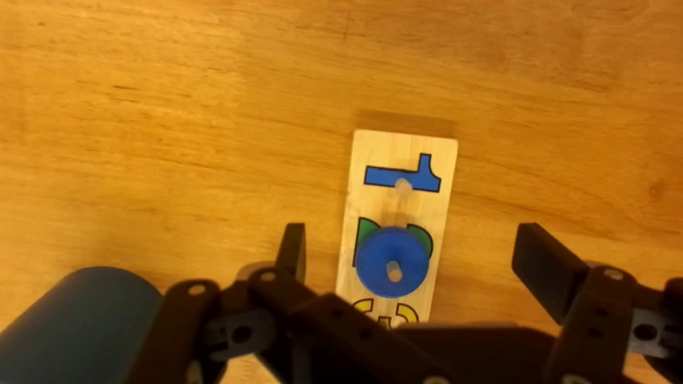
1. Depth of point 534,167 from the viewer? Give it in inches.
8.3 in
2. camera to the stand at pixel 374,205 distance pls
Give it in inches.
8.3 in
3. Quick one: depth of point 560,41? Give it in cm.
19.9 cm
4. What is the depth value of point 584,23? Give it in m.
0.197 m
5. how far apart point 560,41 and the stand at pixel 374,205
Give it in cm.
12.6 cm
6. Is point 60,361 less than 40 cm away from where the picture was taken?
yep
